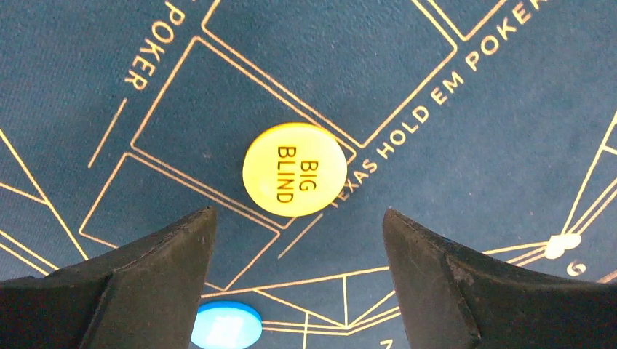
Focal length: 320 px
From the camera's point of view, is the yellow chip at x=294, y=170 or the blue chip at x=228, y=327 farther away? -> blue chip
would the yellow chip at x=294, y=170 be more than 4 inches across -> No.
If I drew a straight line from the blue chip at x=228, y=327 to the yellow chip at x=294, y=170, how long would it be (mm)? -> 130
